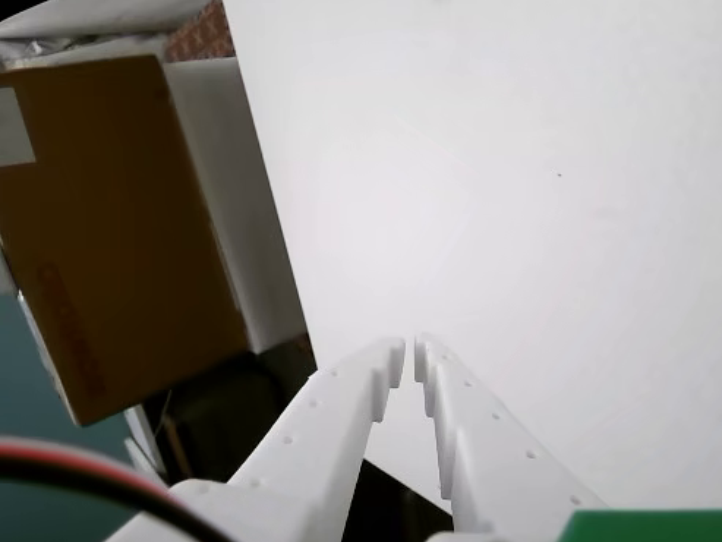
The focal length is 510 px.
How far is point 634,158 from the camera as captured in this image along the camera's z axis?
0.676 ft

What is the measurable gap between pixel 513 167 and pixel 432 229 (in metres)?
0.078

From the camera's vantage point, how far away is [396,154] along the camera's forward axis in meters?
0.325

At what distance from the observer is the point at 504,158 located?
25.9 centimetres

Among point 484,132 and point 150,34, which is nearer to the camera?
point 484,132

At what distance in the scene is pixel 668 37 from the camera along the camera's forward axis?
0.180 m

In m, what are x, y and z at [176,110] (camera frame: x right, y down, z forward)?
(-0.261, -0.227, 0.739)

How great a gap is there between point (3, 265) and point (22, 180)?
0.109 metres

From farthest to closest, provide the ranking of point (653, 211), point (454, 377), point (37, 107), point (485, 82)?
point (37, 107), point (485, 82), point (653, 211), point (454, 377)

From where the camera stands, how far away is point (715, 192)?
0.612 ft

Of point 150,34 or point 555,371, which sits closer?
point 555,371

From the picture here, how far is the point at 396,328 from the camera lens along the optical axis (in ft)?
1.297

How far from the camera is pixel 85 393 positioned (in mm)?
716

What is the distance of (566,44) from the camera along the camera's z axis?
21.2 cm

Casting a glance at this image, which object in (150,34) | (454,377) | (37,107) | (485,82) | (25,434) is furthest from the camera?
(25,434)

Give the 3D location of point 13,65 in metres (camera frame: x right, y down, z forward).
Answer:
(-0.876, -0.520, 1.329)

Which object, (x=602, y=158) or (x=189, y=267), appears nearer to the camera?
(x=602, y=158)

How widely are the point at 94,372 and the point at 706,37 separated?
30.15 inches

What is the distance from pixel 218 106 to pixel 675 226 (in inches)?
27.27

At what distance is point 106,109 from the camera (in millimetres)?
693

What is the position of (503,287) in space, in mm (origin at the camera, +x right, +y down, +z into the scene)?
(83, 10, 292)

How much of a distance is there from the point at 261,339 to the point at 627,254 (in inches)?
27.44

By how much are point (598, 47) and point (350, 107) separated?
0.180 m
